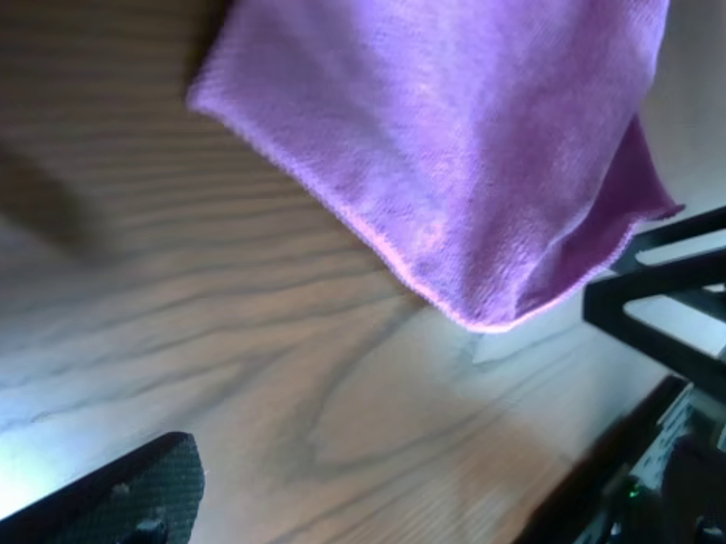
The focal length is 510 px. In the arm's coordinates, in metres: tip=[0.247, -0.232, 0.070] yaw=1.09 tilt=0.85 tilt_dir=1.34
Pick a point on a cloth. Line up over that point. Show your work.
Cloth: pixel (454, 140)
Spot straight below the gripper: (215, 341)
Gap right in the image ≈ 0.094 m
Gap up in the image ≈ 0.058 m
Image right, in the arm's axes = (cos(yaw), sin(yaw)) = (cos(1.09), sin(1.09)) = (0.462, 0.887)
Image up, in the arm's axes = (-sin(yaw), cos(yaw)) = (-0.887, 0.462)
Move = gap right × image right + gap up × image up = 0.094 × (0.462, 0.887) + 0.058 × (-0.887, 0.462) = (-0.008, 0.110) m
Target = tip + move = (0.247, -0.232) + (-0.008, 0.110) = (0.239, -0.122) m
Length of the move = √((-0.008)² + 0.110²) = 0.110 m
Lined up before the move (within 0.02 m)? 0.110 ≥ 0.02, so no
